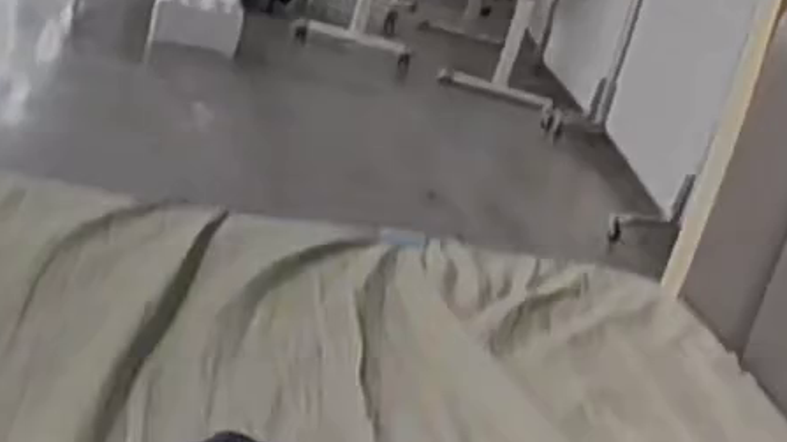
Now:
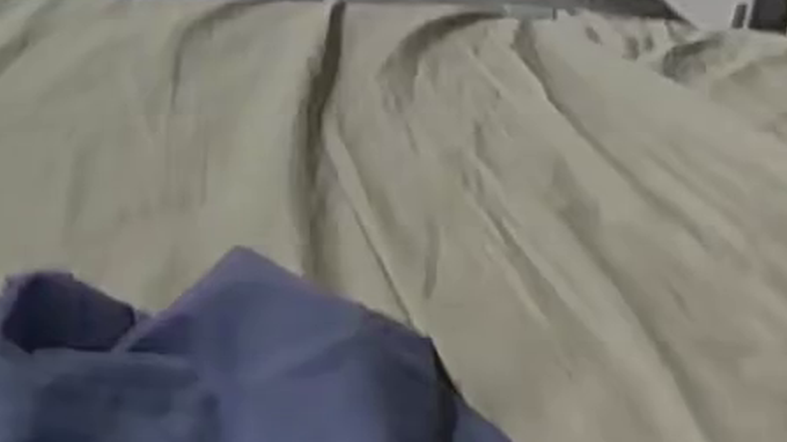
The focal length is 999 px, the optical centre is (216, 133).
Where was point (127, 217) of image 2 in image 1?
out of view
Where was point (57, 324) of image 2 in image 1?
out of view
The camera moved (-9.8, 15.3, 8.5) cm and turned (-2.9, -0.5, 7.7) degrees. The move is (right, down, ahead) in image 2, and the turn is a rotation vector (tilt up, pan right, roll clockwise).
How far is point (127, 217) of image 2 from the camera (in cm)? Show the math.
Same point in image 1: out of view, so can't triangulate
Estimated depth ≈ 49.5 cm
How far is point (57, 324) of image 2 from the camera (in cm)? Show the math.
Same point in image 1: out of view, so can't triangulate
Estimated depth ≈ 35.8 cm
